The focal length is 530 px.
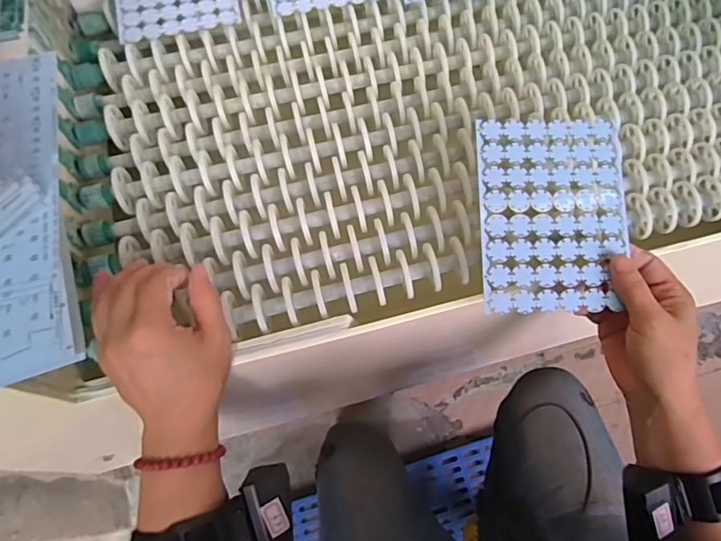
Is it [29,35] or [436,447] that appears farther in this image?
[436,447]

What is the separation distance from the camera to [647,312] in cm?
35.9

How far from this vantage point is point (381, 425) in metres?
1.267

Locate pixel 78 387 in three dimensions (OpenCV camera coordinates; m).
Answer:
(-0.203, 0.086, 0.416)

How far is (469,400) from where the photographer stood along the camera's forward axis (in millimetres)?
1274

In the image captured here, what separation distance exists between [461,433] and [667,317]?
964 mm

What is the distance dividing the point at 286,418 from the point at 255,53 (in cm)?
42.4

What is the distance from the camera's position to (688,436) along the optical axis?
35.6cm

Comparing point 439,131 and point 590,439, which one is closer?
point 439,131

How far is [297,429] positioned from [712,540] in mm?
1021

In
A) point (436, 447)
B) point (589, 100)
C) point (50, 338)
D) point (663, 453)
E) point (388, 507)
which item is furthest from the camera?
point (436, 447)

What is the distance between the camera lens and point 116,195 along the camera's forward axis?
0.484 meters

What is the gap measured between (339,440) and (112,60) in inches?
20.59

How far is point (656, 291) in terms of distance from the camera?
1.251ft

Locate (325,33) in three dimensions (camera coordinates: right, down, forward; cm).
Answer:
(-3.3, -24.0, 54.8)

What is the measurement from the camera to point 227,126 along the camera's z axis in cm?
51.7

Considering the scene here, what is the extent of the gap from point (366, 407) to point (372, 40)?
0.931 m

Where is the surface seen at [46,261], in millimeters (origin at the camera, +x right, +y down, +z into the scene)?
(-173, -5, 322)

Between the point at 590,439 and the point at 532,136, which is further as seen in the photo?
the point at 590,439

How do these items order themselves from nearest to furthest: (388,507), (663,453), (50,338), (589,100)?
(50,338)
(663,453)
(589,100)
(388,507)

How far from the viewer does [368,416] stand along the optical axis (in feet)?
4.193

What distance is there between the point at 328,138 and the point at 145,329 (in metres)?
0.241

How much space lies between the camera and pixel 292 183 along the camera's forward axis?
1.581 ft
